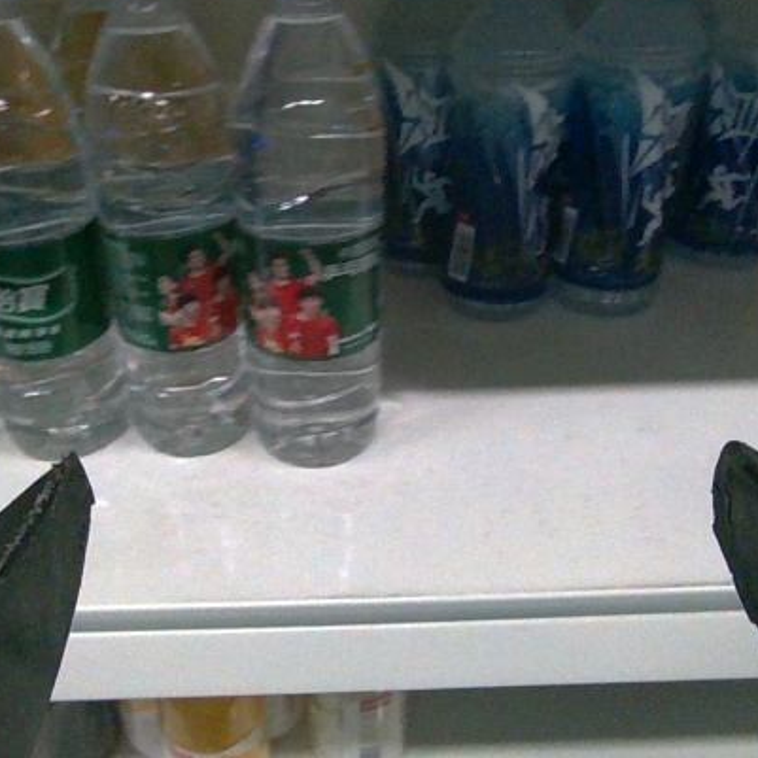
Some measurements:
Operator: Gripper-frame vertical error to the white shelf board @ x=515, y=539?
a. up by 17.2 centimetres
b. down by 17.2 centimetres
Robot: b
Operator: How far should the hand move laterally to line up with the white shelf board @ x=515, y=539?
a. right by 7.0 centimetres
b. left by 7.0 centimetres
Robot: a
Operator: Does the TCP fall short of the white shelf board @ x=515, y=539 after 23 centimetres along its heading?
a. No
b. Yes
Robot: a
